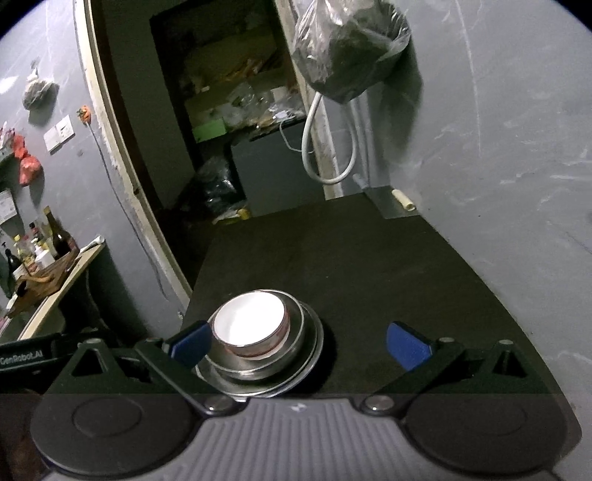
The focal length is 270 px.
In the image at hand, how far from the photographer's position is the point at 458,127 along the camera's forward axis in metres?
0.32

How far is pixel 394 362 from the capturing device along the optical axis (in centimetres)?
28.7

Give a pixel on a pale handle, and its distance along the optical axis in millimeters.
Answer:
[403, 200], 581 millimeters

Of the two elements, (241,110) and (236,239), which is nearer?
(236,239)

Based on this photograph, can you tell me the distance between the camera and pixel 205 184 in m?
1.84

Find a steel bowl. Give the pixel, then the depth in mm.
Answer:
[296, 342], 283 mm

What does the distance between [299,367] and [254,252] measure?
1.090 ft

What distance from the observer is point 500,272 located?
1.005 ft

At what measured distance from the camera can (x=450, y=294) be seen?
348 millimetres

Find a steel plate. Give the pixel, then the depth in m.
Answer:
[315, 355], 0.288 m

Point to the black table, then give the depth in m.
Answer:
[370,266], 0.446 m

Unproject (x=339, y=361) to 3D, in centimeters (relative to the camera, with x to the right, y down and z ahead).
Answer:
(4.4, 12.5, 30.9)

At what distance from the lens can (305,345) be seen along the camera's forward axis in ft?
0.98

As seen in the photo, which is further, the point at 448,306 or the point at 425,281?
the point at 425,281

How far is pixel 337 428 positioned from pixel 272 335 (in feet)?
0.78

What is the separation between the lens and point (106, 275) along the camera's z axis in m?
1.02

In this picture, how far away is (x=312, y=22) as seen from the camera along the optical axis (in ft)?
1.26

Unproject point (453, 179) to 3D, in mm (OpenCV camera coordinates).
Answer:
(242, -122, 379)

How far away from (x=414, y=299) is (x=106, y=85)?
1180 millimetres

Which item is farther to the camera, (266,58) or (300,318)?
(266,58)

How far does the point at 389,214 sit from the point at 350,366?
37.5 centimetres
